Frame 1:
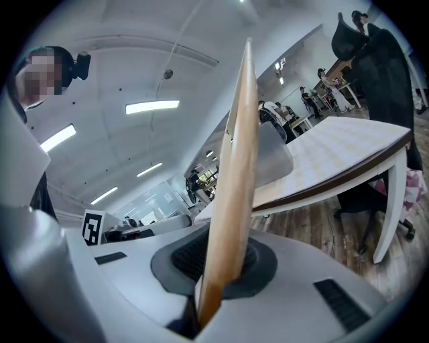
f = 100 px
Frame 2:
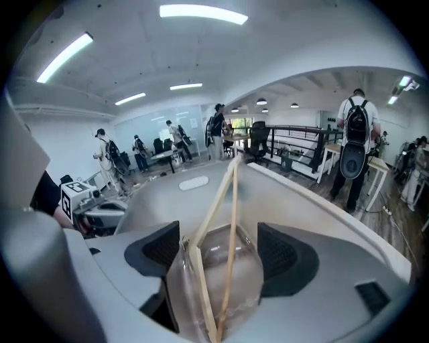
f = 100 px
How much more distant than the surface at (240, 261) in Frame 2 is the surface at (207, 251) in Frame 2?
0.04 metres more distance.

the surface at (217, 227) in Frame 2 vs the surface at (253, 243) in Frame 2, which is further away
The surface at (217, 227) in Frame 2 lies farther out.

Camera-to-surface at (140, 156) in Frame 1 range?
It's roughly 4.38 metres from the lens.

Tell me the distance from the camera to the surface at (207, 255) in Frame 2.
Roughly 0.22 metres.

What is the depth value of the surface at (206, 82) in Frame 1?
That's 2.83 metres.

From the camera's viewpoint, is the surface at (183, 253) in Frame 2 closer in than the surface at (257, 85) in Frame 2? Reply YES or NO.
YES

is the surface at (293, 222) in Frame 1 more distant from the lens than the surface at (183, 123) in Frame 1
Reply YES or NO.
NO

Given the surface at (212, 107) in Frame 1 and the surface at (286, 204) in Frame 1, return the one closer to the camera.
Should be the surface at (286, 204) in Frame 1.

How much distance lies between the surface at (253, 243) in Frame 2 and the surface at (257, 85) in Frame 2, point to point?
Best guess: 4.10 metres.

